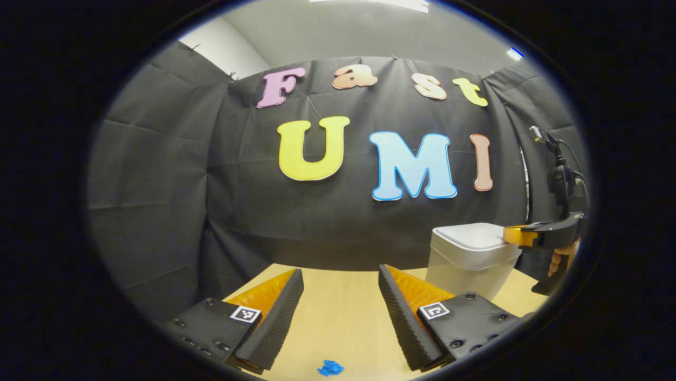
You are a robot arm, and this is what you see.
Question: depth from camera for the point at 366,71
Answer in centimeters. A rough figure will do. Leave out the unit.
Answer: 74

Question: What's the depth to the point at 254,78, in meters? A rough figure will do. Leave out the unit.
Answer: 0.81

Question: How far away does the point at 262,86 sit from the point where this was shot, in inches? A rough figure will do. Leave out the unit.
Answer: 32

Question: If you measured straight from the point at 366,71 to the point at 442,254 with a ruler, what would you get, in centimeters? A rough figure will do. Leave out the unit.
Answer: 109

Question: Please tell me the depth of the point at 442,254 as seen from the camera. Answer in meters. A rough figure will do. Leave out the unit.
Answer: 0.35

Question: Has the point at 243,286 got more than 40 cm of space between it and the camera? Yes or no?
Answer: Yes.

